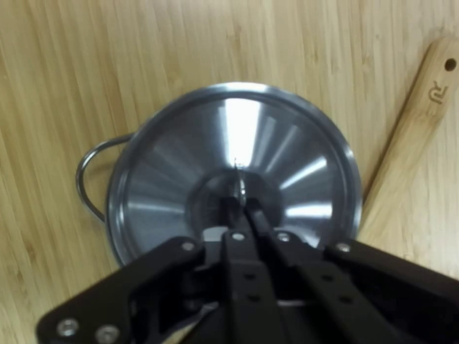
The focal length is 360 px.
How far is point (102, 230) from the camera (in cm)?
24.1
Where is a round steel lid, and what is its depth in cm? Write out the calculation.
Pixel: (239, 127)
Edges: (111, 179), (353, 158)
Apparent size = sqrt((353 - 111)**2 + (179 - 158)**2) = 243 px
Actual size ~ 11.3 cm
Distance = focal length * actual size / apparent size = 360 * 11.3 / 243 = 16.7 cm
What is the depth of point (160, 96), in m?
0.226
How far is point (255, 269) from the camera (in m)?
0.101
